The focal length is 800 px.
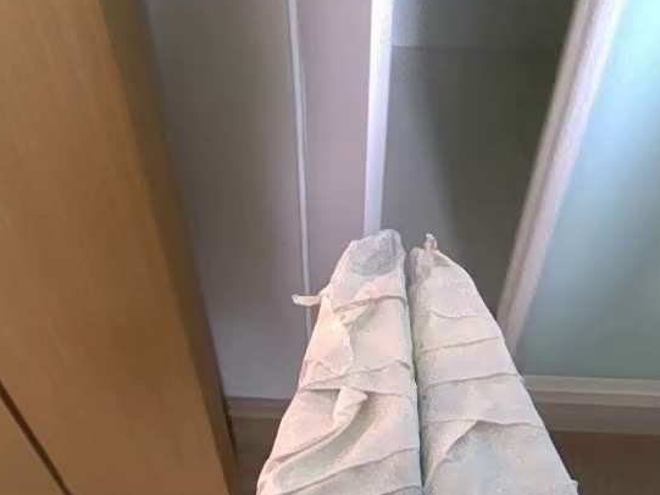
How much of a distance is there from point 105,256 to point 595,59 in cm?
32.8

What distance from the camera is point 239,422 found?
805 millimetres

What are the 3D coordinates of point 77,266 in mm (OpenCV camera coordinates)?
(-149, 11, 465)

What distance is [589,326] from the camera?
0.745 m

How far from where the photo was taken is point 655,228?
2.079 ft

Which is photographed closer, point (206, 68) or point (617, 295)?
point (206, 68)

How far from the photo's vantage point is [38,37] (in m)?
0.348

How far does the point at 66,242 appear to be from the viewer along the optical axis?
0.448 m

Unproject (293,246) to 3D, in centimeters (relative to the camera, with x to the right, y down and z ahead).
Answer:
(-2.9, 0.0, 62.1)

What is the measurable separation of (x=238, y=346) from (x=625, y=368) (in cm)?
39.5

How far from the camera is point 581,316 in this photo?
0.734m

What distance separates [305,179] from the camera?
0.582 meters

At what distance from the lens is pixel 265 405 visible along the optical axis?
79.4 centimetres

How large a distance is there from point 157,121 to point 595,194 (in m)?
0.345

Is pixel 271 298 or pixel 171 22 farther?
pixel 271 298

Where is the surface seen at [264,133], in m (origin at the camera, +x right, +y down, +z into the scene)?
(-0.044, -0.075, 0.531)

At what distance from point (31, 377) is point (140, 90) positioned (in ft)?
0.855

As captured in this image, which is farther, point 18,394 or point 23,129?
point 18,394

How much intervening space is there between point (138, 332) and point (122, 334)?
1.1 cm

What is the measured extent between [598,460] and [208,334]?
46.3cm

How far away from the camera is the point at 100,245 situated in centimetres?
45.0
